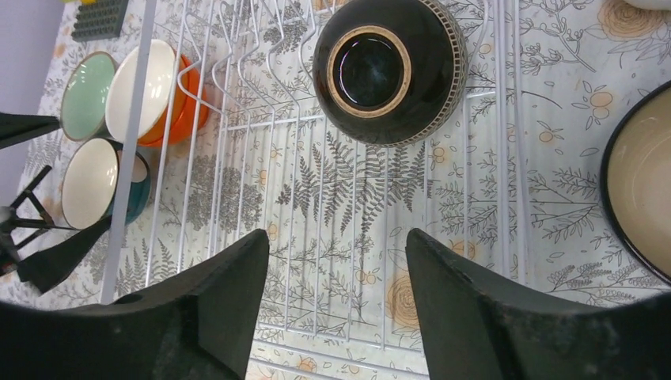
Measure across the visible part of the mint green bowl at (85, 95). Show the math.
True span: about 11.9 cm
Edges: (82, 140), (92, 53)
Apparent span = sqrt((92 - 82)^2 + (140 - 53)^2) = 88 px
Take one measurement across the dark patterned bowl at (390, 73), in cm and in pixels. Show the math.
True span: about 10.2 cm
Edges: (313, 73), (467, 73)
Apparent span = 467 - 313 = 154 px
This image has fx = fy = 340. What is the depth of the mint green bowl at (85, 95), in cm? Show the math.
Depth = focal length * true span / apparent span = 340 * 11.9 / 88 = 46.0 cm
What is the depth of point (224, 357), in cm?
9.3
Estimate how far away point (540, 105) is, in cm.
25.7
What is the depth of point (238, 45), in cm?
41.5
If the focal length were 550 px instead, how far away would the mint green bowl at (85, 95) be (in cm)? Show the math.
Depth = focal length * true span / apparent span = 550 * 11.9 / 88 = 74.4 cm
